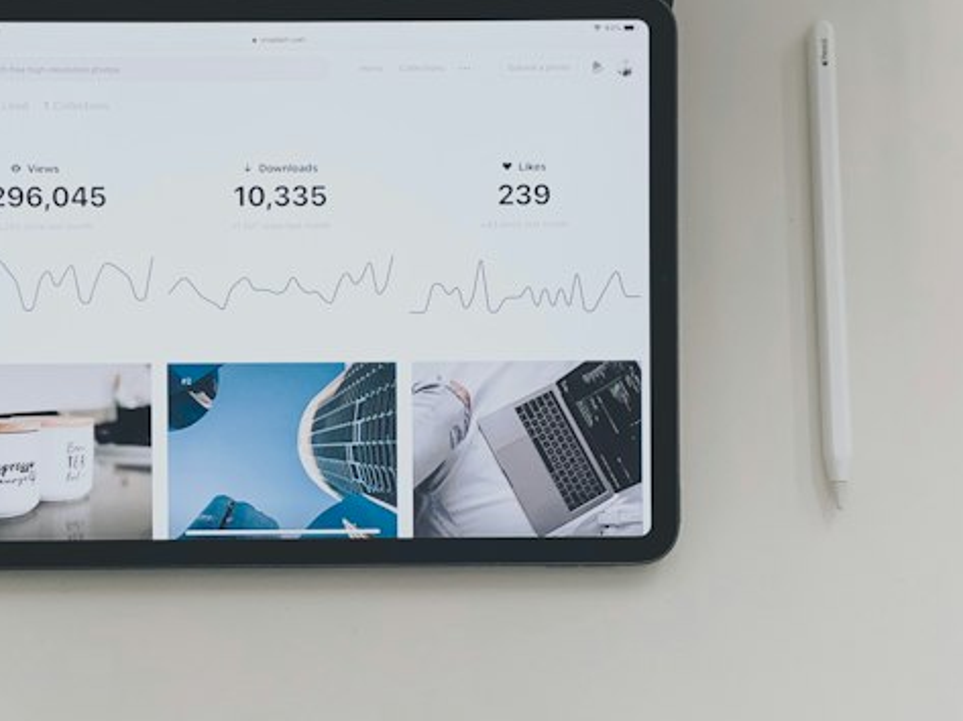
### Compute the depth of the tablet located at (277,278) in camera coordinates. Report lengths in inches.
27.9 in from the camera.

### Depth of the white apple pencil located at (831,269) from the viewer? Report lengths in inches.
Around 28.6 in.

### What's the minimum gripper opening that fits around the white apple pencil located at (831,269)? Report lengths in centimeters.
1.0 cm or so.

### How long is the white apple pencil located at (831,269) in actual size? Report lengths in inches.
Somewhere around 6.0 in.

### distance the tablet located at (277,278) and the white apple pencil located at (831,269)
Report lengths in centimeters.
I'd say 17.8 cm.

